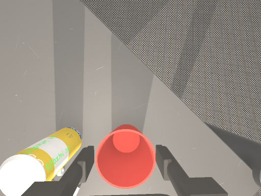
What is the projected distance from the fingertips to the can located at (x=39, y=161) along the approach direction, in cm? Roughly 1.5 cm.
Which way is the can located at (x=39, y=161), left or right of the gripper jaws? Confirmed: left.
